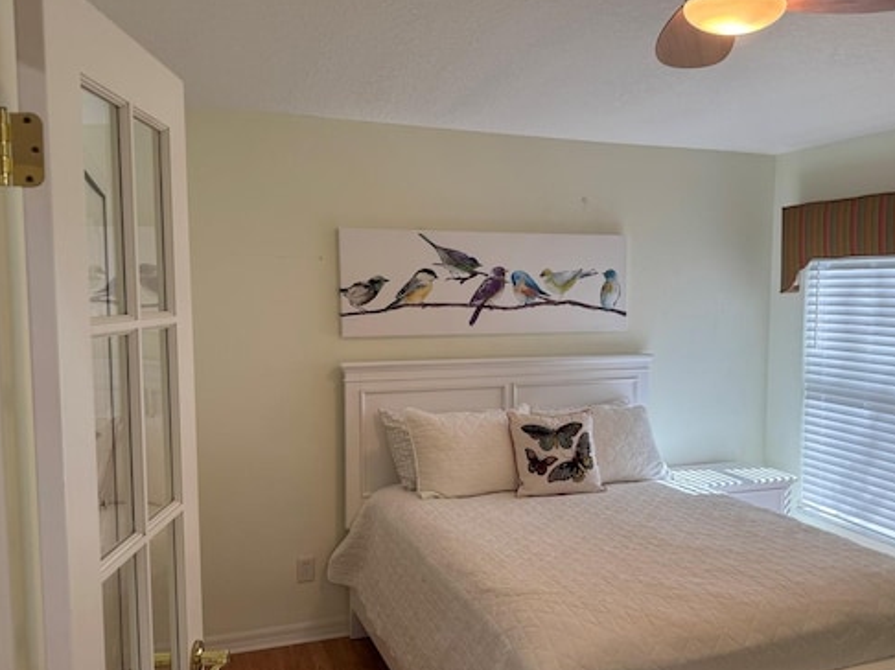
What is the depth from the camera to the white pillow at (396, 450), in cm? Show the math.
Edges: (390, 411), (413, 491)
Actual size across the line of sight ≈ 35.8 cm
Size in pixels = √((413 - 390)² + (491 - 411)²) = 83 px
Focal length ≈ 790 px
Depth = focal length × actual size / size in pixels = 790 × 35.8 / 83 = 340.7 cm
